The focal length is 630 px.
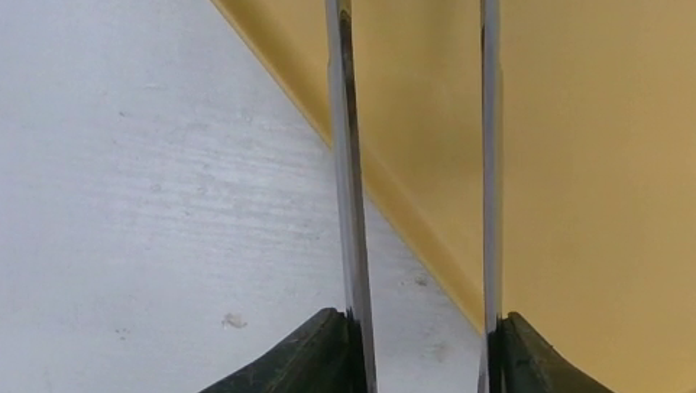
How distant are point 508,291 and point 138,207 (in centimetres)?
13.5

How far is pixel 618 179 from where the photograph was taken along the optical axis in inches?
8.33

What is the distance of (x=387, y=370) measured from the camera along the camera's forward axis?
24.4 centimetres

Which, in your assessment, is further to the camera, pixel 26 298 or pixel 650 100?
pixel 26 298

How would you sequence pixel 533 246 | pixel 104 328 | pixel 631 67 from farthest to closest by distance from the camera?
pixel 104 328 → pixel 533 246 → pixel 631 67

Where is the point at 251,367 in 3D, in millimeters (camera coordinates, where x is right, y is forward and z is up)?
(-16, 106, -29)

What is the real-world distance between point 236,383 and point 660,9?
0.572ft

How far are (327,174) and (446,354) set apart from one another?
0.086 meters

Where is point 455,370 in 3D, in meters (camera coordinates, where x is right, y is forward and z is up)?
(0.043, 0.242, -0.070)

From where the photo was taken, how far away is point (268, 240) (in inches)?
9.00

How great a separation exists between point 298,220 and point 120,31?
80 millimetres

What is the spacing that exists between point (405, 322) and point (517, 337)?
0.406 feet

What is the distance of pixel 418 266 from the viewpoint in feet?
0.750

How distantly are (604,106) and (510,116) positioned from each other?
0.105 feet

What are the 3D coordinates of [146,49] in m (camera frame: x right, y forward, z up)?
(-0.061, 0.210, 0.045)

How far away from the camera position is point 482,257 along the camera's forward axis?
22.4 cm

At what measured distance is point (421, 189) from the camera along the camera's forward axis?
21.8 centimetres

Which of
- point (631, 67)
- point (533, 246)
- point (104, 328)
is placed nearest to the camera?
point (631, 67)

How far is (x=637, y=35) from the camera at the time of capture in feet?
0.641

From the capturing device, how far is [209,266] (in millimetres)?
233

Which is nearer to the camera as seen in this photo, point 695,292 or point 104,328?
point 695,292

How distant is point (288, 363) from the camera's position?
0.348 feet

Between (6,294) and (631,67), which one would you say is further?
(6,294)
